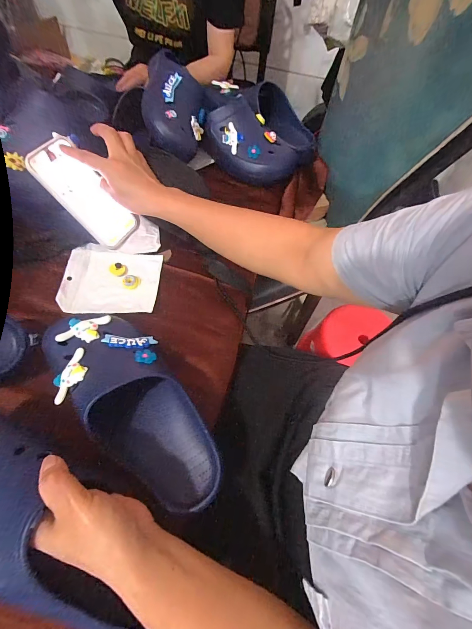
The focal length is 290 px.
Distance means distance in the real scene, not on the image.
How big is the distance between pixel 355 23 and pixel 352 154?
231 millimetres

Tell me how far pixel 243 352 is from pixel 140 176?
30.9 centimetres

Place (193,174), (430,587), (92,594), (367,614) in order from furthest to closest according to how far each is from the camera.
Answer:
(193,174)
(92,594)
(367,614)
(430,587)

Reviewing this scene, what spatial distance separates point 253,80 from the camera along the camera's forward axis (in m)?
1.266

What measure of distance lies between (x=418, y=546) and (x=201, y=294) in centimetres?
38.4

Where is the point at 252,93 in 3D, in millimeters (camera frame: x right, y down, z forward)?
(36, -470, 619)

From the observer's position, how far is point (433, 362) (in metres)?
0.198

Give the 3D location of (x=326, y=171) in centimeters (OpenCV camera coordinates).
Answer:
(20.0, -31.6, 64.5)

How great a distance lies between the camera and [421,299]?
23.3cm

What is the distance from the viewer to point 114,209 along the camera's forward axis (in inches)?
19.88

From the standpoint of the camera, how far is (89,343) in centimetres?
35.8

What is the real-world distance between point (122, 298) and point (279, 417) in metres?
0.297

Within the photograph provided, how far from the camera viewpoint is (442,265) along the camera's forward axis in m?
0.215

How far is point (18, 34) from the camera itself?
4.500ft

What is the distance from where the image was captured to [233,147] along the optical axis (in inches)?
23.44

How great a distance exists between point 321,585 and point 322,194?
0.658 m

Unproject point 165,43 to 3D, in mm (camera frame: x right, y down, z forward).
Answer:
(-204, -790, 849)

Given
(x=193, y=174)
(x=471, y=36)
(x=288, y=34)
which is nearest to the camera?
(x=471, y=36)

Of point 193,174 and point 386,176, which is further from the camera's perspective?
point 193,174

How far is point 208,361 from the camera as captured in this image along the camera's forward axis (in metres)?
0.424

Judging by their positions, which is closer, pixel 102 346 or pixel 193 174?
pixel 102 346

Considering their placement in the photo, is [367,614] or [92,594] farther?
[92,594]

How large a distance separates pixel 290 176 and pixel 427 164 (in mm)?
256
